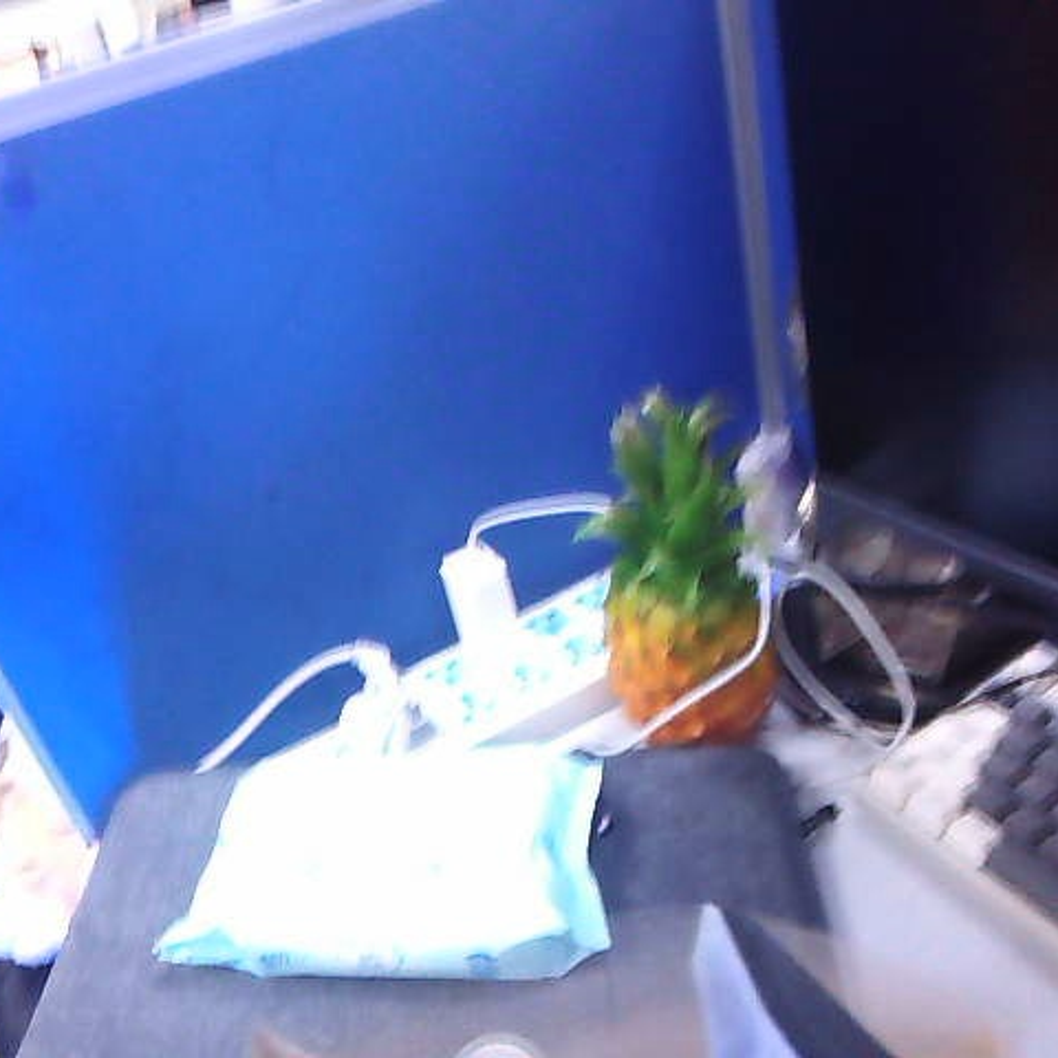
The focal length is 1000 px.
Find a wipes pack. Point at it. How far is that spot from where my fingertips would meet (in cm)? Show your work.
Where the fingertips would meet: at (311, 916), depth ≈ 9.6 cm
Wipes pack: at (393, 889), depth ≈ 52.0 cm
Ahead = object depth - fingertip depth = 52.0 - 9.6 = 42.4 cm
Right of the fingertips ≈ 0.3 cm
Down from the fingertips ≈ 15.1 cm
Distance = sqrt(ahead^2 + right^2 + down^2) = sqrt(42.4^2 + 0.3^2 + 15.1^2) = 45.0 cm
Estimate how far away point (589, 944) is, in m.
0.492
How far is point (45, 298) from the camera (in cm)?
55.3
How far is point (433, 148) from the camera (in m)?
0.610
